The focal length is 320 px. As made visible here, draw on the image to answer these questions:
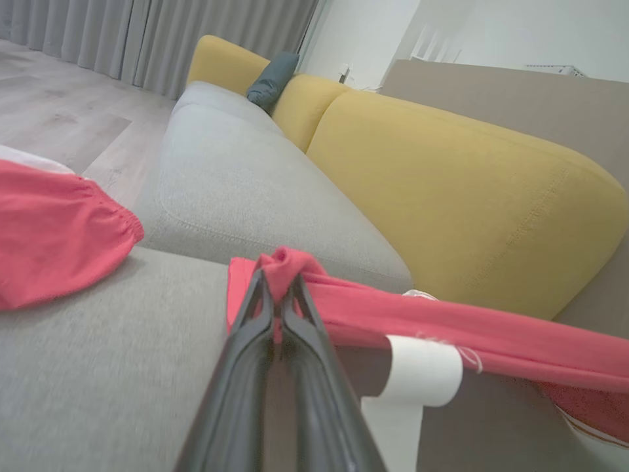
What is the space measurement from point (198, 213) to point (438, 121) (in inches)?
27.31

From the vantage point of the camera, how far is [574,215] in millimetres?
611

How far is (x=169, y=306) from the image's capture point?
9.64 inches

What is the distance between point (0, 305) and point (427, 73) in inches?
64.54

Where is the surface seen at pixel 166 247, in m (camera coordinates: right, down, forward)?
(-0.220, 0.017, 0.454)

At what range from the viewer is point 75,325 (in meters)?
0.189

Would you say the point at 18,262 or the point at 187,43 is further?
the point at 187,43

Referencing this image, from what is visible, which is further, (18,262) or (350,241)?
(350,241)

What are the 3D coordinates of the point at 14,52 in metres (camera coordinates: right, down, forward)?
(-2.355, -1.463, 2.213)

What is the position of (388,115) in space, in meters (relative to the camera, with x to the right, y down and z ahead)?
(0.232, -0.384, 1.066)

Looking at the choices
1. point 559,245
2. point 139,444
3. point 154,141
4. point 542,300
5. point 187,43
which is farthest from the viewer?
point 187,43

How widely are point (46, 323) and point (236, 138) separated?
0.849 m

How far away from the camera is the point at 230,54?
7.789 feet

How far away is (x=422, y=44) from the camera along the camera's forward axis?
1.701m

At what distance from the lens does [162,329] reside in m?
0.219

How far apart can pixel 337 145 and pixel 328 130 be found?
0.515ft

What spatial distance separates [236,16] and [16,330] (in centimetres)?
365.9

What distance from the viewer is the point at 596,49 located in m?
1.155

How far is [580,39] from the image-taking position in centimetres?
120.8

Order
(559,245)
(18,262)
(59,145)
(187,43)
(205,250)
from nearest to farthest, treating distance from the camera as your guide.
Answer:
(18,262) → (205,250) → (559,245) → (59,145) → (187,43)

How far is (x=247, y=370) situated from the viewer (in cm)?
6.6

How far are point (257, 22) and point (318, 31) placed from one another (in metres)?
0.683

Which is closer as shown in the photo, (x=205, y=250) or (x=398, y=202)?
(x=205, y=250)
